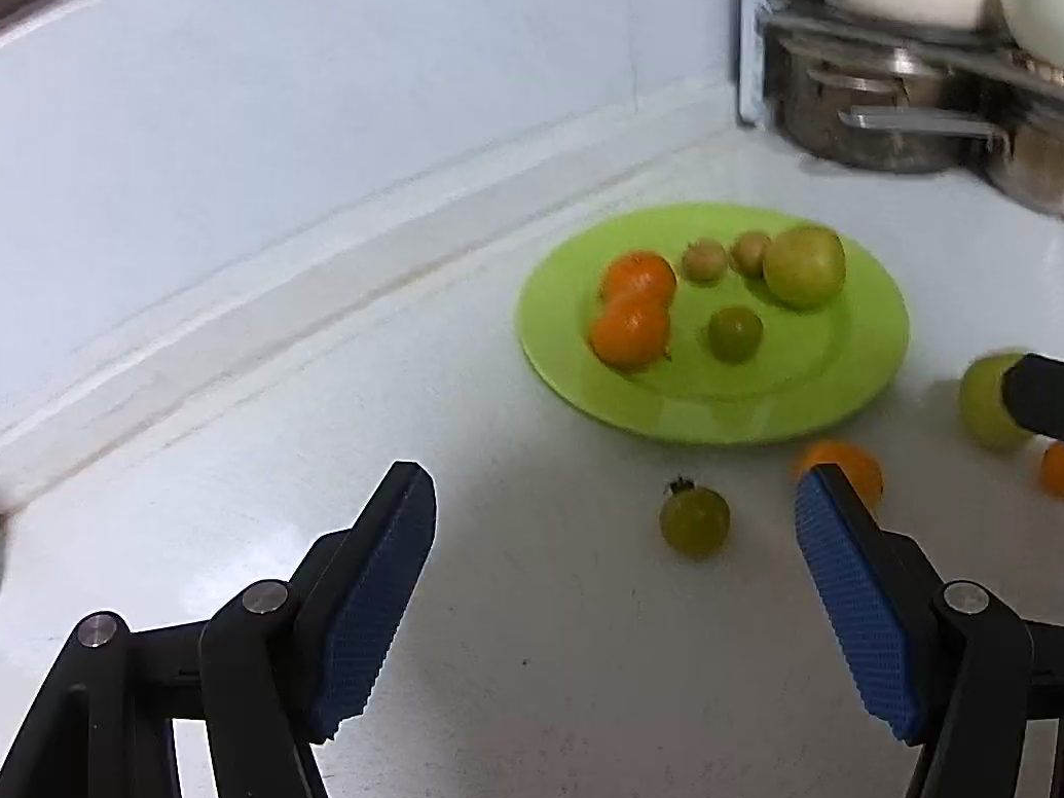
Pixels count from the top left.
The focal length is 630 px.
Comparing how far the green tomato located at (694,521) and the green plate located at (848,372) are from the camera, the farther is the green plate.
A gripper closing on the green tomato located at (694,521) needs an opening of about 29 millimetres.
